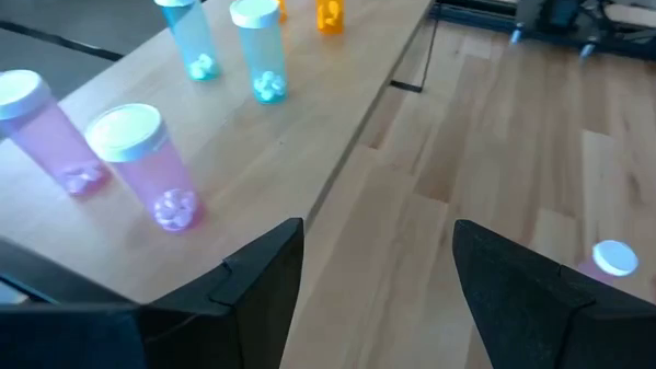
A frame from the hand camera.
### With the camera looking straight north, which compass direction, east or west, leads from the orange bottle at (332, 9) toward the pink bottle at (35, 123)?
West

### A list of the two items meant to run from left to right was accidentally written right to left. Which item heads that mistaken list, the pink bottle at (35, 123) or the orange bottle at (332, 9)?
The orange bottle

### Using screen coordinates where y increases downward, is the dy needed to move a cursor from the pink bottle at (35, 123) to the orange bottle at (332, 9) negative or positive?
Negative

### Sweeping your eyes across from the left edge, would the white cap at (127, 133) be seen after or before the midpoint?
Before

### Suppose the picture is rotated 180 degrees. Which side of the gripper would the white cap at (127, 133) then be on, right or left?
Right

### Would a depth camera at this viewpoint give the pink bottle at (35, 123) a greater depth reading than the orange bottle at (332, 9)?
No

